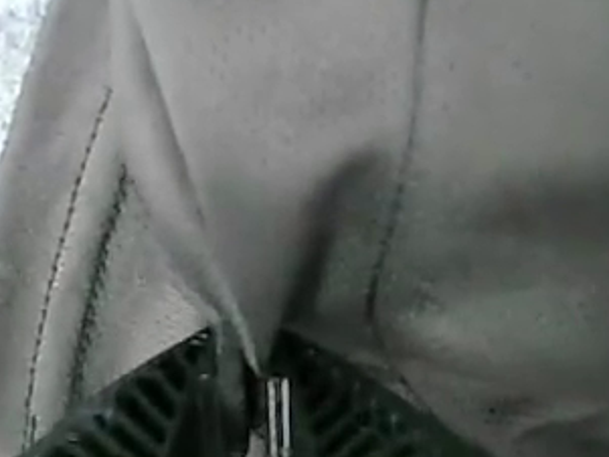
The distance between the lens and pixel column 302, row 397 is 12.2 cm.
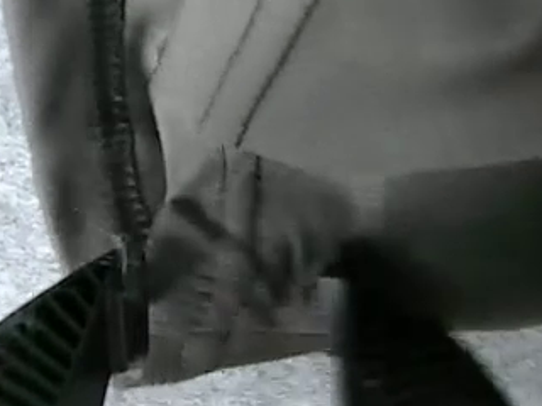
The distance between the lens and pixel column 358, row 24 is 11.3 cm.
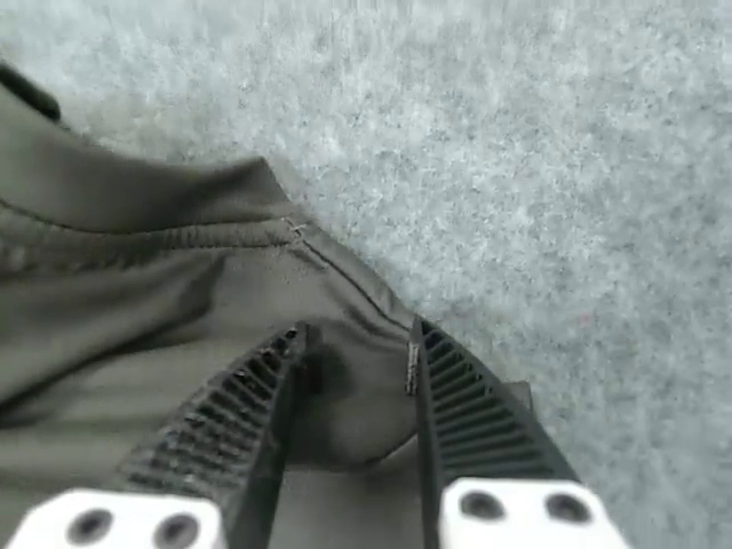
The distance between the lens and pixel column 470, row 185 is 15.1 cm.
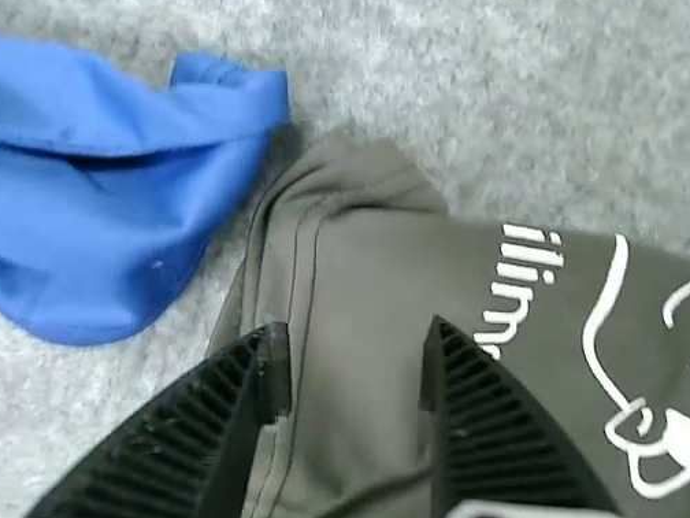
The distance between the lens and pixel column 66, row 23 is 17.0 cm.
